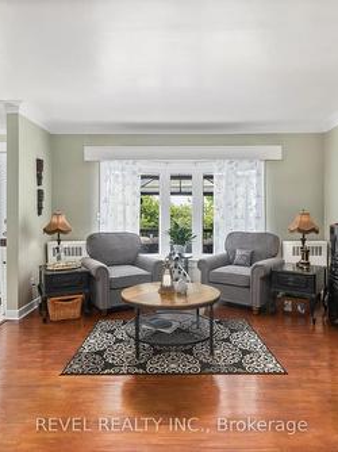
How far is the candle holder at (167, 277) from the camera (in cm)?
335.9
